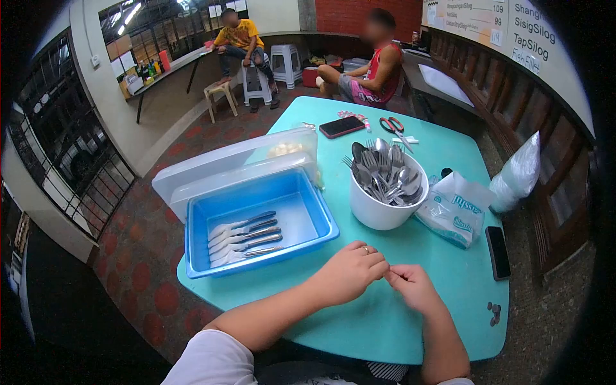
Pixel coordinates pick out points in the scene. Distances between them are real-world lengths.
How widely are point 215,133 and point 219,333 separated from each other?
2.178 m

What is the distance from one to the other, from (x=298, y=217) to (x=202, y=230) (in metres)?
0.238

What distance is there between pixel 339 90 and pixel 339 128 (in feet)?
2.561

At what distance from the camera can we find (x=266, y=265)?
1.321 feet

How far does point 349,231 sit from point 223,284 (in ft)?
1.023

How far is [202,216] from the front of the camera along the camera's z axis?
0.443m

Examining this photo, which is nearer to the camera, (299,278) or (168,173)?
(168,173)

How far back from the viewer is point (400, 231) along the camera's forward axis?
42.8 cm

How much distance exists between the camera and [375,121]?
69.7 cm

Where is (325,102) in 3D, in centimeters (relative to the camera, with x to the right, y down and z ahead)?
(10.6, -42.6, 80.1)

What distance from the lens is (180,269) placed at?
1.273ft

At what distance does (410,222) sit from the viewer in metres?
0.428

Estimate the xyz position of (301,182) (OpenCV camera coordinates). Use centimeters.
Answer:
(-0.1, -3.7, 47.0)

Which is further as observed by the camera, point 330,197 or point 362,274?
point 330,197

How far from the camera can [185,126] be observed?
1.994m

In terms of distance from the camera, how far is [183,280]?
0.372 m

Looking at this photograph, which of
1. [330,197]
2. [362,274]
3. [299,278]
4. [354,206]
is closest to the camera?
[362,274]

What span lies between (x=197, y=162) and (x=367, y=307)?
0.407 m

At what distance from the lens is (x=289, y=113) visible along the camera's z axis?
0.756m

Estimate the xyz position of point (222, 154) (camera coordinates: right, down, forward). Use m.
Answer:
(-0.127, -0.069, 0.293)

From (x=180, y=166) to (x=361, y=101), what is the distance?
128.5 cm

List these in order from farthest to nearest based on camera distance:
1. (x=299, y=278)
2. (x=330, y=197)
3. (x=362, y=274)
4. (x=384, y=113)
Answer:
1. (x=384, y=113)
2. (x=330, y=197)
3. (x=299, y=278)
4. (x=362, y=274)

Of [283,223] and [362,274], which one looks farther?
[283,223]
